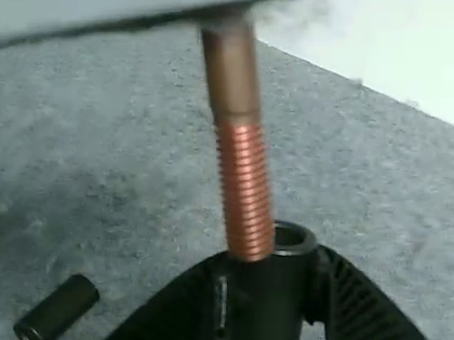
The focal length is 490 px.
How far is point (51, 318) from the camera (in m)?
0.22
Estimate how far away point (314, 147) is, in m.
0.39
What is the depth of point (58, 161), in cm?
32.0
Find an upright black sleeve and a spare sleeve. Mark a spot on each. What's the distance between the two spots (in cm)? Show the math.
Upright black sleeve: pixel (265, 323), depth ≈ 11.8 cm
Spare sleeve: pixel (56, 311), depth ≈ 22.0 cm
Difference across the image ≈ 10.4 cm
Depth difference = 22.0 − 11.8 = 10.2 cm
Distance = √(difference across the image² + depth difference²) = √(10.4² + 10.2²) = 14.6 cm
